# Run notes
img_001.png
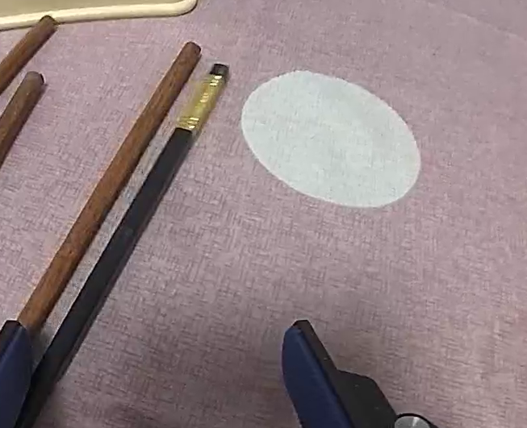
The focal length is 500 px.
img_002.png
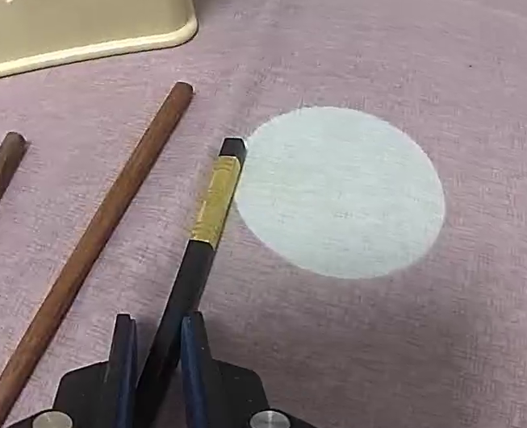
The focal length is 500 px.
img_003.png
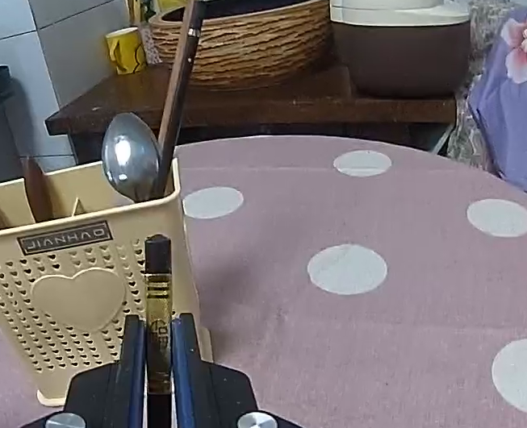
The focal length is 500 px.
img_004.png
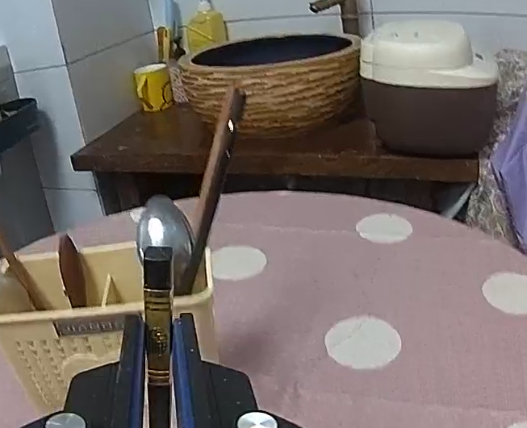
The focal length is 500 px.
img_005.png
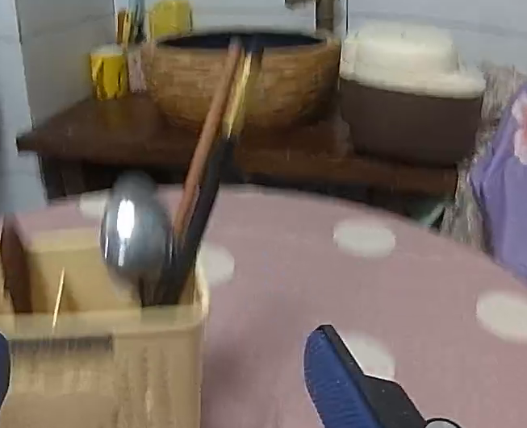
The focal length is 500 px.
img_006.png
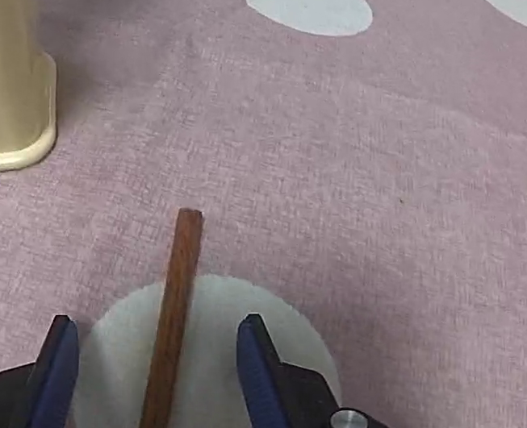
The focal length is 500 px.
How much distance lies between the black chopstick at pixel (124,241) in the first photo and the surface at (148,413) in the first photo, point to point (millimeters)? 50
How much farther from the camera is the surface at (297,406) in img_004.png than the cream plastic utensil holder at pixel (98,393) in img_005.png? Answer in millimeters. 174
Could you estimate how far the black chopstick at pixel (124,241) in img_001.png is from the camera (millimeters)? 139
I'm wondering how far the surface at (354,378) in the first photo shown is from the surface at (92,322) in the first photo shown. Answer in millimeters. 71
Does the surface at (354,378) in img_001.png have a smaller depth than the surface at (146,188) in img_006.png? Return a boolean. True
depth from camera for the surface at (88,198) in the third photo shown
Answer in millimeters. 312
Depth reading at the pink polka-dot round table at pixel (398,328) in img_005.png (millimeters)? 417
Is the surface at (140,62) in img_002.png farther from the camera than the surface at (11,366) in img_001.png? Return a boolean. True
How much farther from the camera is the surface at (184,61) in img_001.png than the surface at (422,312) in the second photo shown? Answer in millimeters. 54
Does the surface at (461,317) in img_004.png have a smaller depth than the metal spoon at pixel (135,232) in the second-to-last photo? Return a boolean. False
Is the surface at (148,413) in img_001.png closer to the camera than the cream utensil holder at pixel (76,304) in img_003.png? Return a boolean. True
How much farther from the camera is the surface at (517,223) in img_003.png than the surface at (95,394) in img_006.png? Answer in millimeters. 337
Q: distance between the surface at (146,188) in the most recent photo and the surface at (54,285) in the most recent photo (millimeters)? 43
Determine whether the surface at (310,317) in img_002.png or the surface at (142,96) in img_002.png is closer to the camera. surface at (310,317) in img_002.png
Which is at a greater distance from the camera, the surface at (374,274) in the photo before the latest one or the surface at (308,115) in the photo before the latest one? surface at (308,115) in the photo before the latest one
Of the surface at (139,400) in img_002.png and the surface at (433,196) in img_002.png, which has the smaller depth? surface at (139,400) in img_002.png
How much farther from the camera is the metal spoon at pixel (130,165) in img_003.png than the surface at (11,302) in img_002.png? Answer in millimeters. 161
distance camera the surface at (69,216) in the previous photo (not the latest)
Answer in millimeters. 573
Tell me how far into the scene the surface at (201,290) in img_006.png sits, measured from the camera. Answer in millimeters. 137
